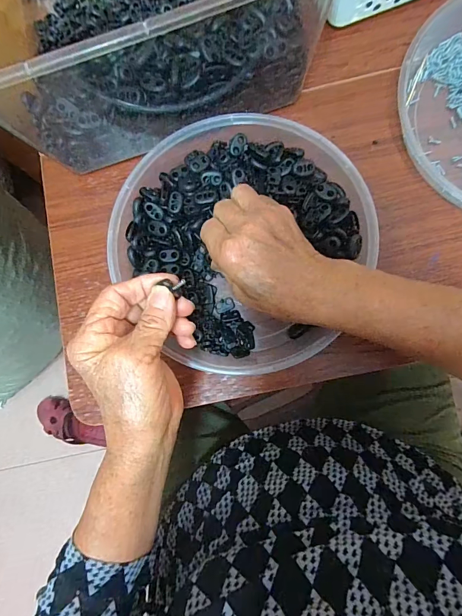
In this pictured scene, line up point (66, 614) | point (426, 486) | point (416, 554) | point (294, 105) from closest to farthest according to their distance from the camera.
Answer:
point (416, 554) → point (66, 614) → point (426, 486) → point (294, 105)

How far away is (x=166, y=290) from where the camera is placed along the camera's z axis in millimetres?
238

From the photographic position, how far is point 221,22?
11.23 inches

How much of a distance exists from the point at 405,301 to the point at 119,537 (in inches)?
10.02

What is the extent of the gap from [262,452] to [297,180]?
0.883 ft

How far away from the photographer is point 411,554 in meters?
0.206

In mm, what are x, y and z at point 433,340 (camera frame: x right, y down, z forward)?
(131, 21, 221)

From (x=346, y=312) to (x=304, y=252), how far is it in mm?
52

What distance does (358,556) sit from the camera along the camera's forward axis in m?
0.214

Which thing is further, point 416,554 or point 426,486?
point 426,486

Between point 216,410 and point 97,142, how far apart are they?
35.3 cm

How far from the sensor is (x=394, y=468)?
1.064 ft

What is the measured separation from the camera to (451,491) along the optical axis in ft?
1.094

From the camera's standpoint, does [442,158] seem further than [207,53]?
Yes

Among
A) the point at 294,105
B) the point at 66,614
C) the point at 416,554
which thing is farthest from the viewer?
the point at 294,105

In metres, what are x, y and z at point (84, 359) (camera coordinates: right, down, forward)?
(-0.091, 0.032, 0.214)

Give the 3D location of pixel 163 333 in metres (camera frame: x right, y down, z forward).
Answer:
(-0.045, 0.017, 0.229)

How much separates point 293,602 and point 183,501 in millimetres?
184

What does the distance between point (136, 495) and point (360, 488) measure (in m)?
0.184

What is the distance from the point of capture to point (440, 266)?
0.322 metres

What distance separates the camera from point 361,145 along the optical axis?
34.5 cm

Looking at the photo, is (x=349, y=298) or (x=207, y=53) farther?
(x=207, y=53)

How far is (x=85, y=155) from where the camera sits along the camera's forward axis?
1.106 ft
